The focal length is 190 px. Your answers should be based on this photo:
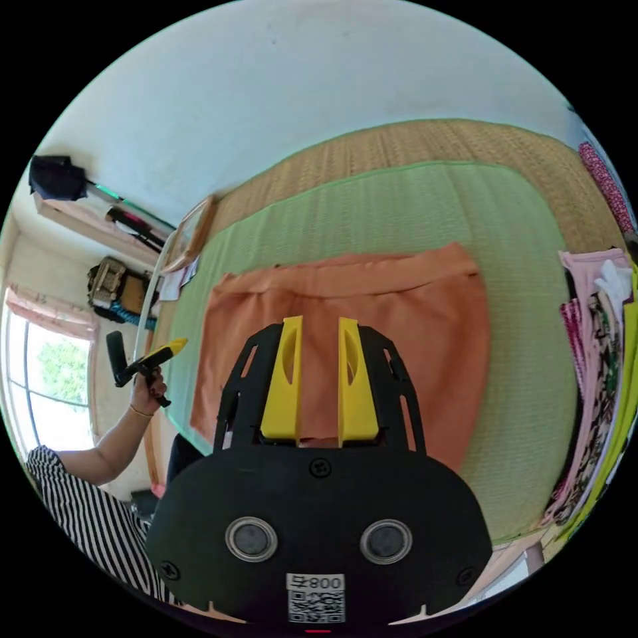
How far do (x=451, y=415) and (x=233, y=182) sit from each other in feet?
3.352

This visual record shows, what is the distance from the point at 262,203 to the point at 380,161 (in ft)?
1.241

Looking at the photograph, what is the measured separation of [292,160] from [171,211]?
80.2cm

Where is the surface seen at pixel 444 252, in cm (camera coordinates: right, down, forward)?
(17.9, -10.4, 22.6)

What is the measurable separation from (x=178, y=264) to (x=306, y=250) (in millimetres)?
692

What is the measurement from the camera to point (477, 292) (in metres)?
0.199

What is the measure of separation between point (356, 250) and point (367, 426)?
12.35 inches

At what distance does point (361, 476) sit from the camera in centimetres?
4.2

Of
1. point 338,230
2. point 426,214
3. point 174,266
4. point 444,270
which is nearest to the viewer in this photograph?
point 444,270

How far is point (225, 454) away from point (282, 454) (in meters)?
0.019

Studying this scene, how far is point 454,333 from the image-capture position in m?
0.201

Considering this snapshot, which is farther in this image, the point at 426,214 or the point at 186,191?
the point at 186,191

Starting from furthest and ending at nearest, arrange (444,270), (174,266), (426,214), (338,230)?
(174,266) → (338,230) → (426,214) → (444,270)

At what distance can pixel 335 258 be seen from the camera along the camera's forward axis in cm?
32.3

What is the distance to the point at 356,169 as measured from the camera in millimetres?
363

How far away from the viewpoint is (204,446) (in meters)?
0.398

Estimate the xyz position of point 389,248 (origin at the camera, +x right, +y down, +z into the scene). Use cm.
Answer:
(11.4, -12.9, 29.0)

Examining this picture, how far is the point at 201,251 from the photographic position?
0.658 meters

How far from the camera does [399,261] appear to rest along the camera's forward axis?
0.259 metres

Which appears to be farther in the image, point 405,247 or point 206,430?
point 206,430

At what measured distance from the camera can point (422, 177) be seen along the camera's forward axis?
27.8 cm

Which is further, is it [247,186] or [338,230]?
[247,186]

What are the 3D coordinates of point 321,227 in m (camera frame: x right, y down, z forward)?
(-0.003, -0.207, 0.370)
